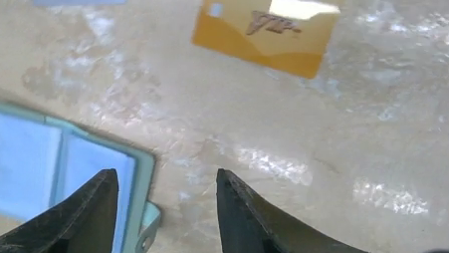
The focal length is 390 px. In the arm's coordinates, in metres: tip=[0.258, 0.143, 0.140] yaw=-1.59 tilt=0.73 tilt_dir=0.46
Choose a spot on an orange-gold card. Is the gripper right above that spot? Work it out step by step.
Orange-gold card: at (275, 25)
Where the gripper would land: (242, 114)
Gap right in the picture ≈ 0.018 m
Gap up in the picture ≈ 0.059 m
Picture right, in the arm's axes = (cos(yaw), sin(yaw)) = (cos(-1.59), sin(-1.59)) = (-0.019, -1.000)
Picture up, in the arm's axes = (-sin(yaw), cos(yaw)) = (1.000, -0.019)
Move = gap right × picture right + gap up × picture up = 0.018 × (-0.019, -1.000) + 0.059 × (1.000, -0.019) = (0.059, -0.019) m
Goal = tip + move = (0.258, 0.143) + (0.059, -0.019) = (0.317, 0.124) m
Length of the move = √(0.059² + (-0.019)²) = 0.062 m
Lined up (within 0.02 m)? 0.062 ≥ 0.02, so no
